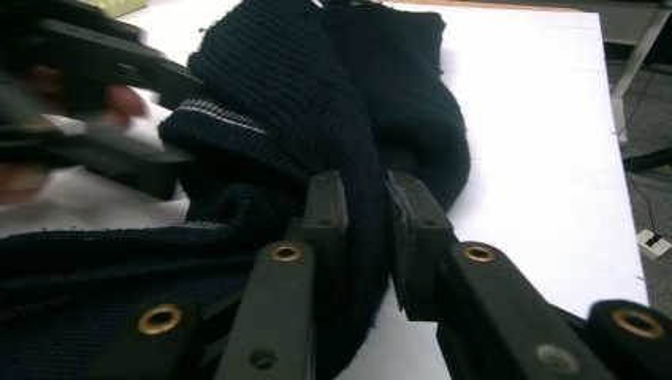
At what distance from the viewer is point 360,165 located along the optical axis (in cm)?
10.2

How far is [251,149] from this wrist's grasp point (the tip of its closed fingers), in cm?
4.2

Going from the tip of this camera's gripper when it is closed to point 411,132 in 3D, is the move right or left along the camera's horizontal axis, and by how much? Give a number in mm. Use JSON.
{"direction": "right", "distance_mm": 30}

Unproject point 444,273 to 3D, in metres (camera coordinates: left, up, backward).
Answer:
(-0.023, -0.018, -0.073)

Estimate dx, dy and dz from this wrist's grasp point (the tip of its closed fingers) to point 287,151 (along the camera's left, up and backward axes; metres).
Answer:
(0.024, 0.019, 0.000)

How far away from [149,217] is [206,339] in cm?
16.5

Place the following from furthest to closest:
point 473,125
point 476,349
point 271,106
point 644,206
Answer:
1. point 644,206
2. point 473,125
3. point 271,106
4. point 476,349

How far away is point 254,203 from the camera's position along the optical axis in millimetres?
110

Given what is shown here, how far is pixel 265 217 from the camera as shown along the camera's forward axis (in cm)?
11.0

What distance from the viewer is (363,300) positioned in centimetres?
8.7

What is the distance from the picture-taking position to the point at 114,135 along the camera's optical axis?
0.14m

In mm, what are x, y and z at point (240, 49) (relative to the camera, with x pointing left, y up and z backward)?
(35, 52, -127)

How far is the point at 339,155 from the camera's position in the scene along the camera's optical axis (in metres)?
0.10

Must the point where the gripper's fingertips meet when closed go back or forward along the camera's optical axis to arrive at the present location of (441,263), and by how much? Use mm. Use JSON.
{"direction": "back", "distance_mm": 37}

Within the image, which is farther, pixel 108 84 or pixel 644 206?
pixel 644 206

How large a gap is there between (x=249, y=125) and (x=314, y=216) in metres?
0.06

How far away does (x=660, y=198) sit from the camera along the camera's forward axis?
3.475 feet

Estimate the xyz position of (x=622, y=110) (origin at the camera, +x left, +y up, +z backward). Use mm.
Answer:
(-1149, 320, -1370)

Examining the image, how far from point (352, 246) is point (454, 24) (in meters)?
0.39

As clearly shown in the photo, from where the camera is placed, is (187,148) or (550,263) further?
(550,263)

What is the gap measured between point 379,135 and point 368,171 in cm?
8.1

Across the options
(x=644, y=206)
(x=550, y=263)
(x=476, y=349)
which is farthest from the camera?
(x=644, y=206)

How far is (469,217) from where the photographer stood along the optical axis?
0.614 feet

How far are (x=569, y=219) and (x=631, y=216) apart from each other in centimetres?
3.3

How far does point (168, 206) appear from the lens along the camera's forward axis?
0.675 ft

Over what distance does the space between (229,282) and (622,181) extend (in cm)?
22.8

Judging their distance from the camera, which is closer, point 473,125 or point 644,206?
point 473,125
